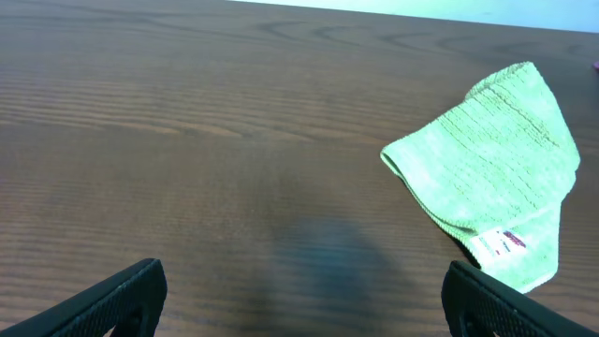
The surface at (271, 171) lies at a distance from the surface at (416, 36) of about 38cm.
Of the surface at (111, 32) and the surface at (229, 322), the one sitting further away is the surface at (111, 32).
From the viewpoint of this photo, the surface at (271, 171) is 29cm away.
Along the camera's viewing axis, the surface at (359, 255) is 24cm out.
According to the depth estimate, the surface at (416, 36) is 50cm from the camera.
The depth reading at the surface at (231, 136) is 31cm.
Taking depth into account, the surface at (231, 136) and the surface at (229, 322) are 18cm apart.
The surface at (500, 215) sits 26cm from the camera.
